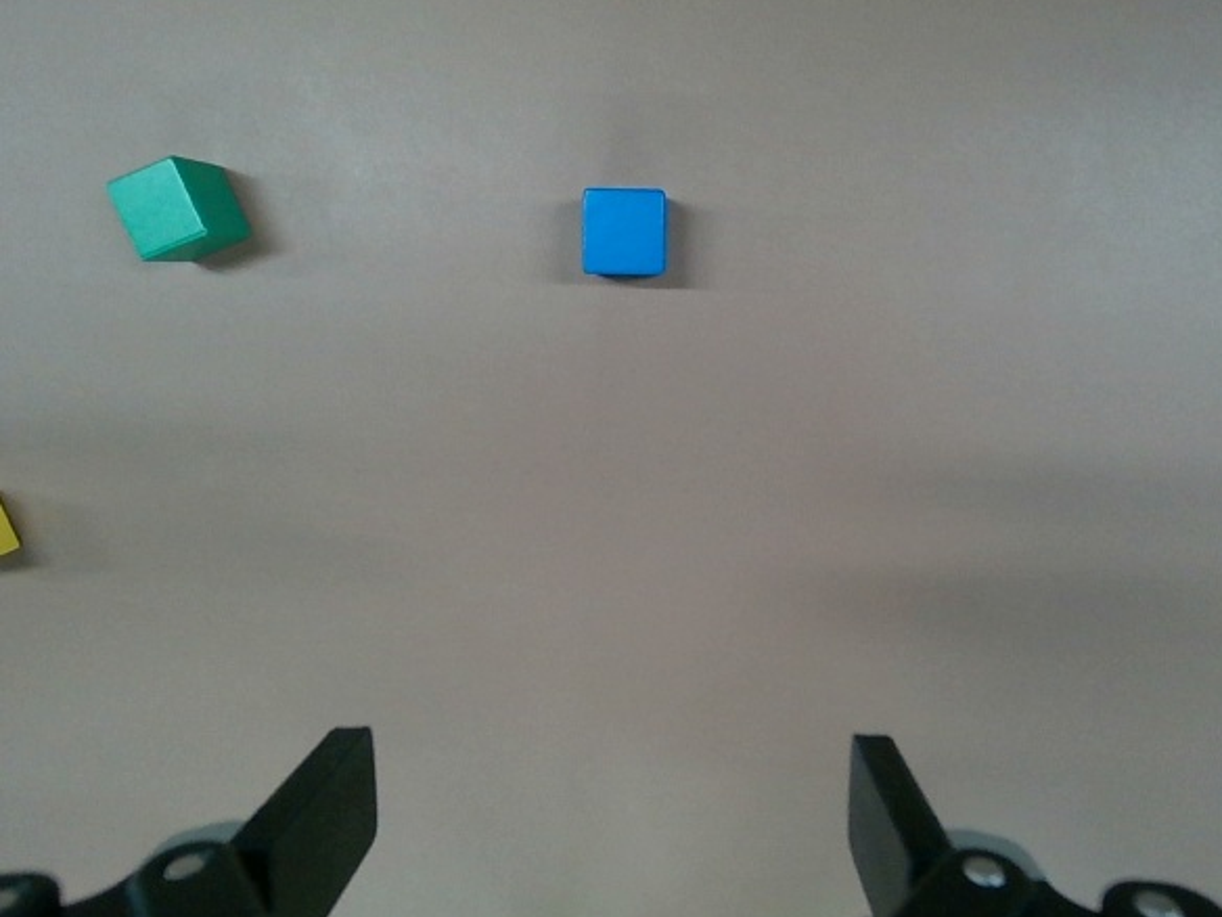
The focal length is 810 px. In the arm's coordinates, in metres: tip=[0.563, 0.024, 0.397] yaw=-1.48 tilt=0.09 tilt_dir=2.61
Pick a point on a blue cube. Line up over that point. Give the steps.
Blue cube: at (624, 222)
Spot straight below the gripper: (686, 432)
Error right in the image ≈ -0.033 m
Error up in the image ≈ 0.135 m
Image right, in the arm's axes = (cos(yaw), sin(yaw)) = (cos(-1.48), sin(-1.48)) = (0.091, -0.996)
Image up, in the arm's axes = (-sin(yaw), cos(yaw)) = (0.996, 0.091)
Move = error right × image right + error up × image up = -0.033 × (0.091, -0.996) + 0.135 × (0.996, 0.091) = (0.131, 0.045) m
Goal = tip + move = (0.563, 0.024) + (0.131, 0.045) = (0.694, 0.069) m
Distance to move = √(0.131² + 0.045²) = 0.139 m
Lined up already (within 0.02 m)? 0.139 ≥ 0.02, so no
